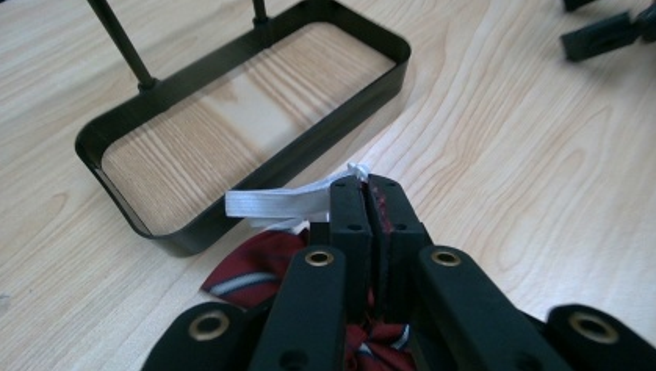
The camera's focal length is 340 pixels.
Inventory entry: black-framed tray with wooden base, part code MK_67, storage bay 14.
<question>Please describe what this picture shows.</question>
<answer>A black gripper holds a dark red striped fabric item with a white strap above a pale wooden surface, beside a black-framed tray with a wooden base.</answer>
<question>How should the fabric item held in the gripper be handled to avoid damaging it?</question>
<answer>Gently, without pulling or snagging it</answer>
<question>Could you tell me how far apart the spot at pixel x=14, y=18 and the spot at pixel x=262, y=158 really are? Roughly is fine. Don't use digits.</question>
<answer>eleven inches</answer>
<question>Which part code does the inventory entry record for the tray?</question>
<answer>MK_67</answer>
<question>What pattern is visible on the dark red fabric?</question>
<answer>Pale stripes</answer>
